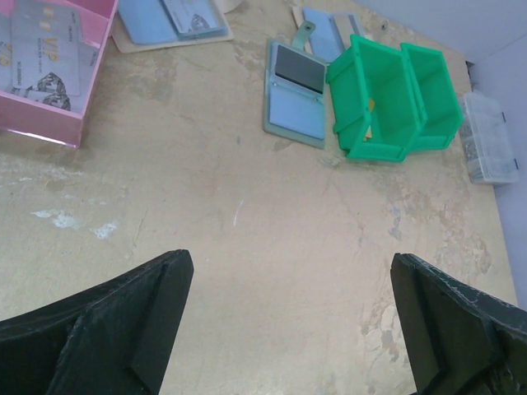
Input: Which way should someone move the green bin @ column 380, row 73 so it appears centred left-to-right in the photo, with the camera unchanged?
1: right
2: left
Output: 2
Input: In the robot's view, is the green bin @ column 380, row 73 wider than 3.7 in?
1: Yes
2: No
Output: 1
